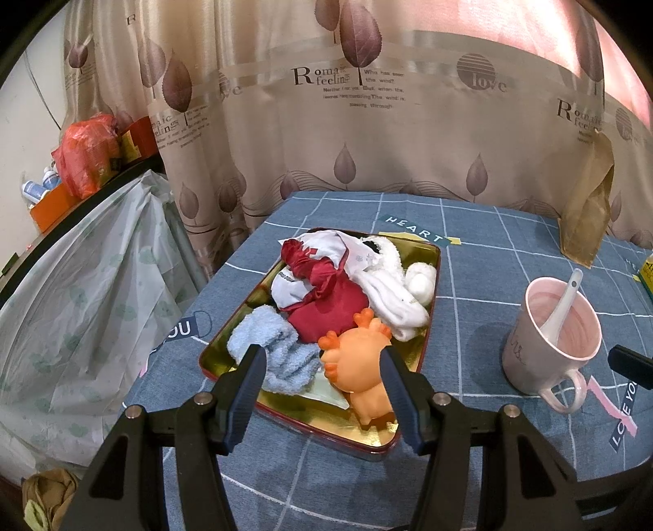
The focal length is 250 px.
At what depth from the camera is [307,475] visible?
0.508 ft

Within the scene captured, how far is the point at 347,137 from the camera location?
17.41 inches

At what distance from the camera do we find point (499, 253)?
0.32 metres

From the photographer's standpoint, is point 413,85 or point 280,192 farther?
point 280,192

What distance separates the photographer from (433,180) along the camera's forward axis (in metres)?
0.45

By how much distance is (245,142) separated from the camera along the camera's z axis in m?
0.46

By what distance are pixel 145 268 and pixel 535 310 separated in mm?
774

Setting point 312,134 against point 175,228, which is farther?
point 175,228

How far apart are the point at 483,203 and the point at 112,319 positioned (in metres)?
0.95

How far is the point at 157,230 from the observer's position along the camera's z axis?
0.57m

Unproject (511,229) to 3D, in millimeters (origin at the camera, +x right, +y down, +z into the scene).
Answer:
(350, -96, 360)

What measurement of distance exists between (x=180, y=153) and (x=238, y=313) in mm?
437

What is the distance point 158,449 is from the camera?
5.6 centimetres

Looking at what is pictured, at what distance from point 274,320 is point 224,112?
0.46 m

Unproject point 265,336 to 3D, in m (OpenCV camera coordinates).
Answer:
(-0.040, 0.039, 0.170)

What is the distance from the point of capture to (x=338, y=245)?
0.22 metres

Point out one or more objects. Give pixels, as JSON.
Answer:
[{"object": "tin", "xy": [405, 351]}]

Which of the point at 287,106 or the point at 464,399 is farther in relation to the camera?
the point at 287,106
